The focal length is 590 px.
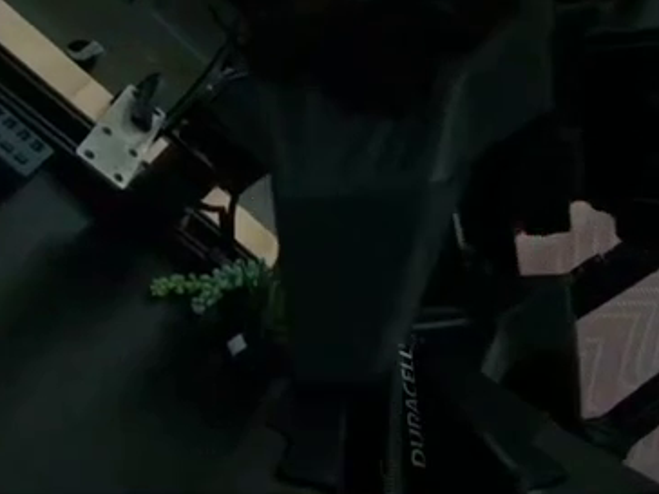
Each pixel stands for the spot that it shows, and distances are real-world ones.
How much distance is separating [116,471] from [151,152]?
1.050ft

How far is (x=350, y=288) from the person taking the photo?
0.301 ft

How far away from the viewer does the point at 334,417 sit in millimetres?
75

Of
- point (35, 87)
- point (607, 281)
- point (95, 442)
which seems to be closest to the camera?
point (95, 442)

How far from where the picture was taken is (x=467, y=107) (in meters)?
0.107

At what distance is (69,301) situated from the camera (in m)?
0.412

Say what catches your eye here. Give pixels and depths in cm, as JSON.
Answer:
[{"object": "battery", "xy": [399, 480], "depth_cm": 7.9}]

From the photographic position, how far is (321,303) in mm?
92

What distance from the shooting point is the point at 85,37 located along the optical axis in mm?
2354

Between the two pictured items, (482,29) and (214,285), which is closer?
(482,29)

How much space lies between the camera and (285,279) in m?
0.096

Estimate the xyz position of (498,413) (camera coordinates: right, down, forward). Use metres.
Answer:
(0.022, 0.022, 0.075)

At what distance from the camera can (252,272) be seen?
50.6cm

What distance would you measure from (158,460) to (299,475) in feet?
1.185

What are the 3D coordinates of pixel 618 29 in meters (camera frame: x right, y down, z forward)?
(0.071, -0.053, 0.145)

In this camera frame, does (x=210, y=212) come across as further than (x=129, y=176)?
Yes

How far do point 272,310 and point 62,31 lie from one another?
220.8 cm

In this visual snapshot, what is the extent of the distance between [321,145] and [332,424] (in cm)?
5.7
